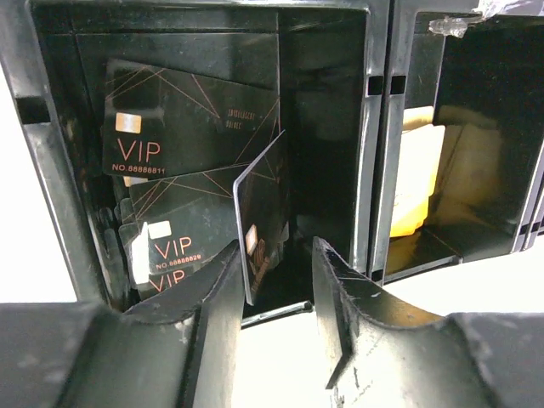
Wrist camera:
> Give me a length estimate for the dark credit card at pixel (x=174, y=122). Give it in cm. Digits only.
8.4
> Can you estimate how wide the dark credit card at pixel (x=174, y=122) actually is in cm? Digits only.
5.0
> Now find how far the dark credit card at pixel (x=174, y=122) is from the thin shiny grey credit card at pixel (x=261, y=187). Give it in cm. Digits only.
6.0
